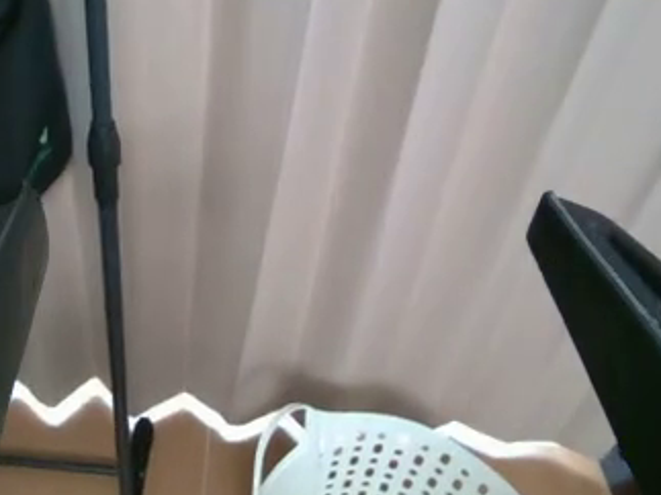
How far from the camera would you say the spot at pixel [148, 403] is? About 129.4 centimetres from the camera.
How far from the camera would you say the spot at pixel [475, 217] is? About 101.3 centimetres from the camera.
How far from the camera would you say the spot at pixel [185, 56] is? About 85.7 centimetres from the camera.
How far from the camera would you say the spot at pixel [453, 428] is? About 141.8 centimetres from the camera.
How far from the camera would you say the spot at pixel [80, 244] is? About 108.0 centimetres from the camera.
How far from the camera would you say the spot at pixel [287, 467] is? About 99.3 centimetres from the camera.
